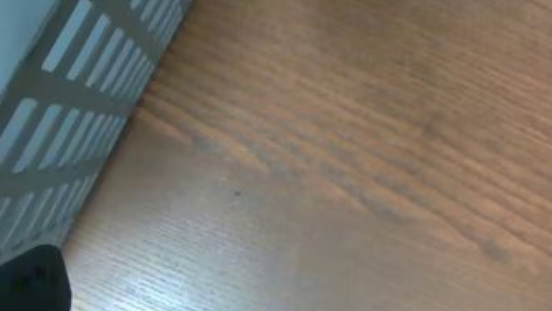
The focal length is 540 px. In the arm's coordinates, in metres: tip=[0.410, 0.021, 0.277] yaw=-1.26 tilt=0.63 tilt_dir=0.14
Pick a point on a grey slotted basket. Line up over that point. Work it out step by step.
Grey slotted basket: pixel (5, 205)
Going straight down, the gripper lands at: (272, 203)
Gap right in the picture ≈ -0.101 m
Gap up in the picture ≈ 0.007 m
Picture right, in the arm's axes = (cos(yaw), sin(yaw)) = (cos(-1.26), sin(-1.26)) = (0.306, -0.952)
Picture up, in the arm's axes = (-sin(yaw), cos(yaw)) = (0.952, 0.306)
Move = gap right * picture right + gap up * picture up = -0.101 * (0.306, -0.952) + 0.007 * (0.952, 0.306) = (-0.024, 0.098) m
Target = tip + move = (0.410, 0.021) + (-0.024, 0.098) = (0.386, 0.119) m
Length of the move = sqrt((-0.024)^2 + 0.098^2) = 0.101 m
Lined up to begin with (within 0.02 m)? 0.101 >= 0.02, so no
